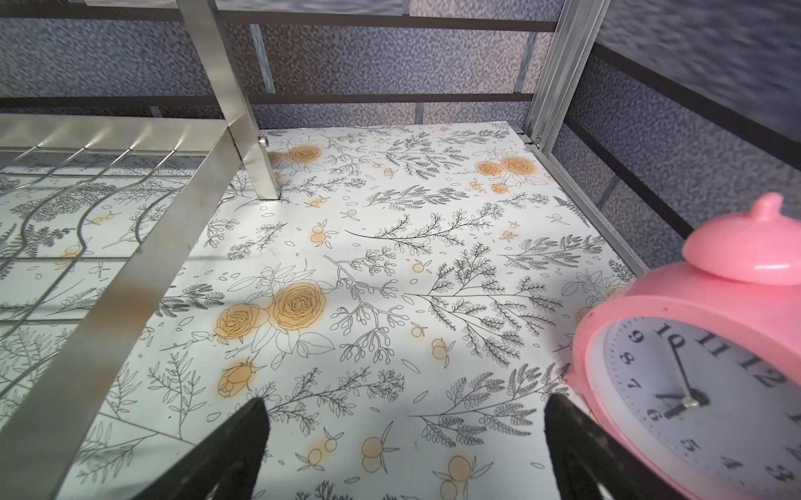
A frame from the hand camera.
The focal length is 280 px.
Question: At what distance from the camera does the pink alarm clock at 685,376 appear, in cm? A rough figure will do.
Answer: 13

Question: In the left-right direction, how far is the pink alarm clock at 685,376 from the fingers, in cm? A rough figure will do. Use signs: + is left.
Answer: -13

